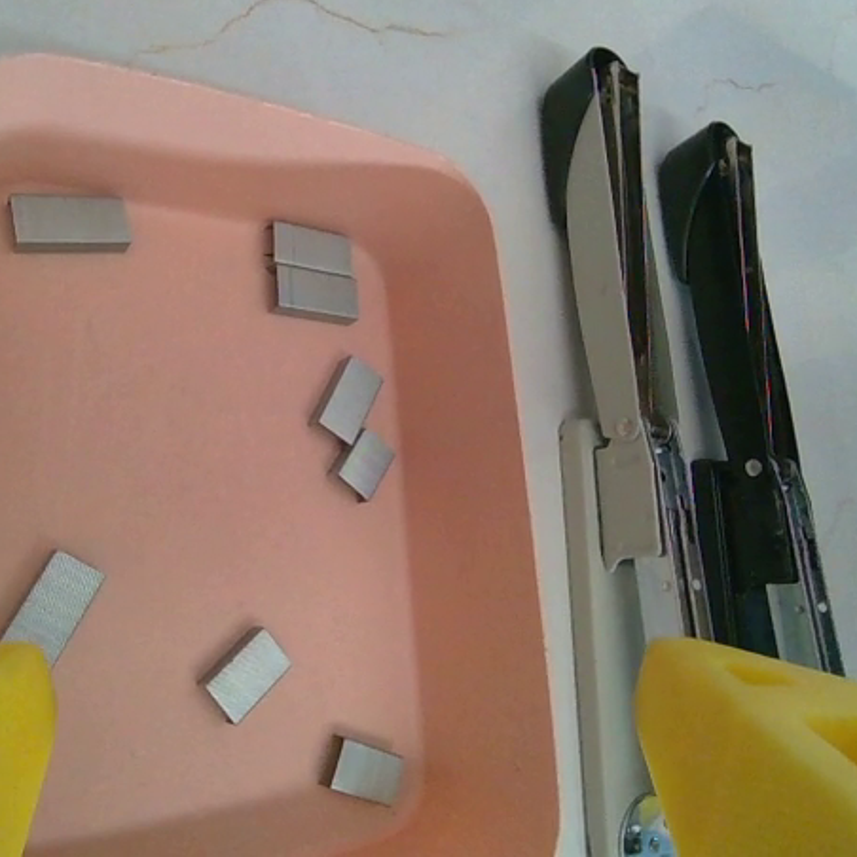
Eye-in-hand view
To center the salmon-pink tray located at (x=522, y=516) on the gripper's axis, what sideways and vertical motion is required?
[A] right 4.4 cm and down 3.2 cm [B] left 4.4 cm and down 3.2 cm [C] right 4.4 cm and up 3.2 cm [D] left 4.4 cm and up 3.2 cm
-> A
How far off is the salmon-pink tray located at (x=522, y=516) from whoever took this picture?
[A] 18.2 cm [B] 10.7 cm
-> A
